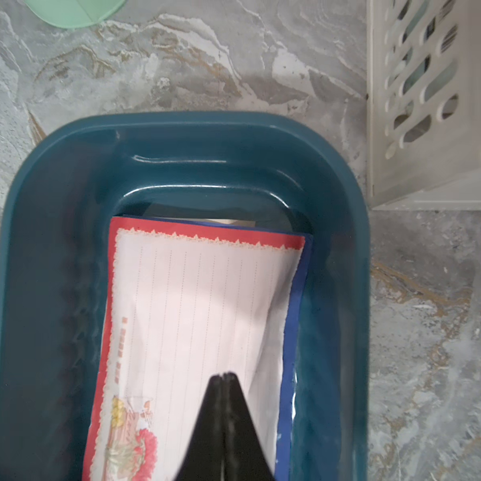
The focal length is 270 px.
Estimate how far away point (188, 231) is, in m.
0.158
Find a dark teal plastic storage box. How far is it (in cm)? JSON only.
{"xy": [178, 164], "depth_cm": 16.4}
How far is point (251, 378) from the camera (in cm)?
15.5
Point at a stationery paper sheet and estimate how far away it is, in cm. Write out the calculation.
Location: (202, 281)
Edges: (102, 347), (282, 368)
Span in the image = √((282 - 102)² + (368 - 347)²) = 181 px
Physical span ≈ 11.1 cm
Distance = focal length · physical span / span in the image = 270 · 11.1 / 181 = 16.6 cm
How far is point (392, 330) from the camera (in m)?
0.165
